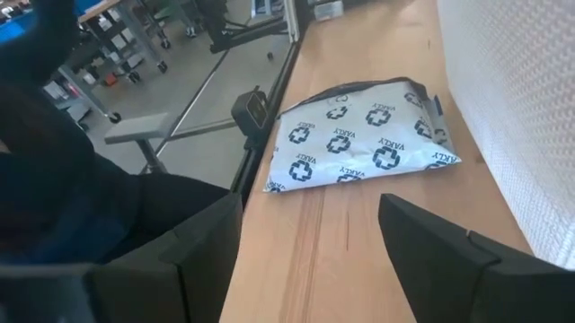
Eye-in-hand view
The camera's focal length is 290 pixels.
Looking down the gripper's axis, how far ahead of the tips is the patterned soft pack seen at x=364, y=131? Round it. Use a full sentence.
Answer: Projected onto the approach axis, the distance from the fingertips to the patterned soft pack seen at x=364, y=131 comes to 18 cm.
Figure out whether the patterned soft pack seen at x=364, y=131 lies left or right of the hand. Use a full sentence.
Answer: In this image, the patterned soft pack seen at x=364, y=131 sits on the gripper's right.
